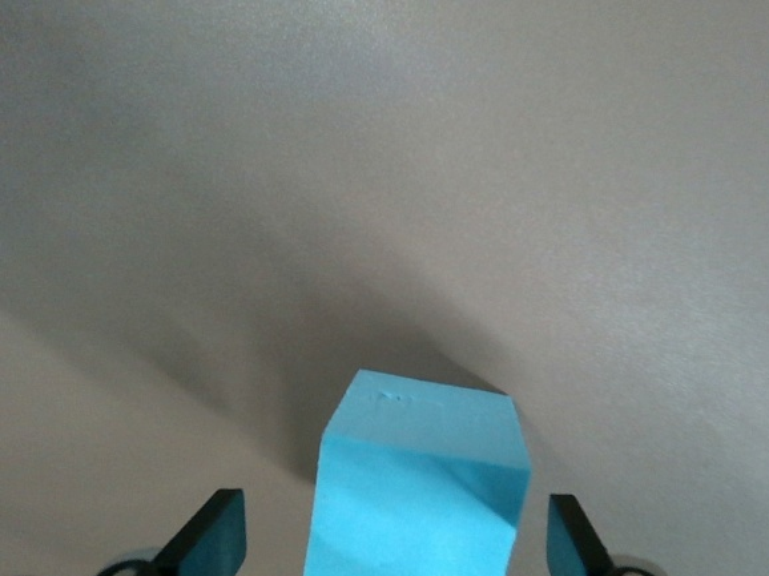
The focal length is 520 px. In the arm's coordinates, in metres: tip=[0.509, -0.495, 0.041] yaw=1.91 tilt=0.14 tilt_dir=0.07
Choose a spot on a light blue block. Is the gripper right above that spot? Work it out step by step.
Light blue block: pixel (414, 519)
Going straight down, the gripper lands at: (397, 519)
Offset right in the picture ≈ 0.006 m
Offset up in the picture ≈ 0.008 m
Picture right, in the arm's axes = (cos(yaw), sin(yaw)) = (cos(1.91), sin(1.91)) = (-0.333, 0.943)
Picture up, in the arm's axes = (-sin(yaw), cos(yaw)) = (-0.943, -0.333)
Move = offset right * picture right + offset up * picture up = 0.006 * (-0.333, 0.943) + 0.008 * (-0.943, -0.333) = (-0.010, 0.003) m
New position = tip + move = (0.509, -0.495) + (-0.010, 0.003) = (0.499, -0.492) m
Length of the move = sqrt((-0.010)^2 + 0.003^2) = 0.010 m
Lined up (within 0.02 m)? 0.010 < 0.02, so yes
